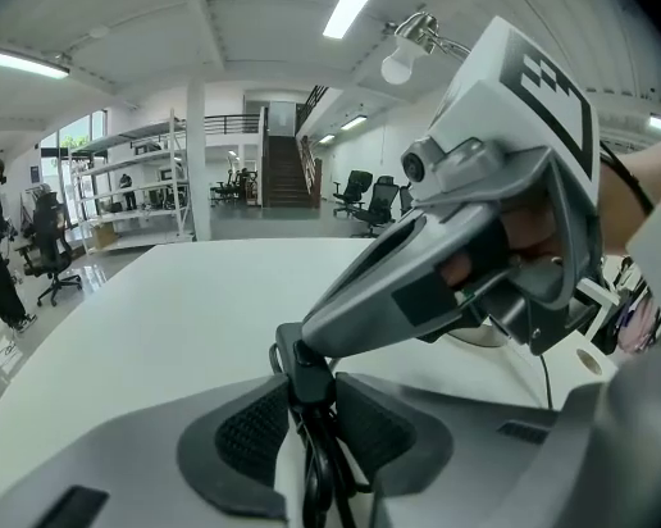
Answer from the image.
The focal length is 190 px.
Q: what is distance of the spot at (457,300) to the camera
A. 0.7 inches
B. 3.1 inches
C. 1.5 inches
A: B. 3.1 inches
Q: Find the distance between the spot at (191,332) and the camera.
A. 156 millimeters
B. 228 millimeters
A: A. 156 millimeters
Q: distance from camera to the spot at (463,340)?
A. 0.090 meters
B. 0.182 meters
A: B. 0.182 meters
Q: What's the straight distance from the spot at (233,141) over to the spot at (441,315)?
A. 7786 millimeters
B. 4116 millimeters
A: A. 7786 millimeters
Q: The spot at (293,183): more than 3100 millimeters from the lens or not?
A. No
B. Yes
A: B. Yes
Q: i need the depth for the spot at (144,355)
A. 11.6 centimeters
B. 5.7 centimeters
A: A. 11.6 centimeters
